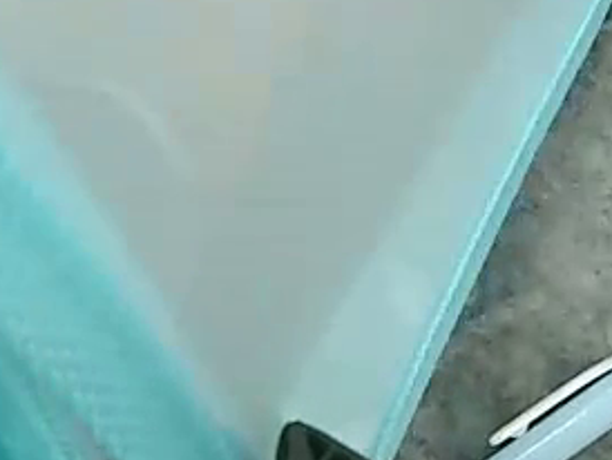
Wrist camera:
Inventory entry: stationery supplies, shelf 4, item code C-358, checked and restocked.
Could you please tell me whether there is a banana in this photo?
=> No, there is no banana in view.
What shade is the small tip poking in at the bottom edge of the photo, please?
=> It is dark, almost black.
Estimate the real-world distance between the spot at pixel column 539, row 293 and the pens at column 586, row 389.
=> approximately 2.5 centimeters
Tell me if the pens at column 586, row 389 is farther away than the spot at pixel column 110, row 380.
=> yes
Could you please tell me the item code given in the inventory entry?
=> C-358
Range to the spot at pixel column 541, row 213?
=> approximately 24.0 centimeters
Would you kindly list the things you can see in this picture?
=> I can see a large translucent teal item, part of a pale pen-like object, a dark tip at the bottom edge and a mottled grey surface.
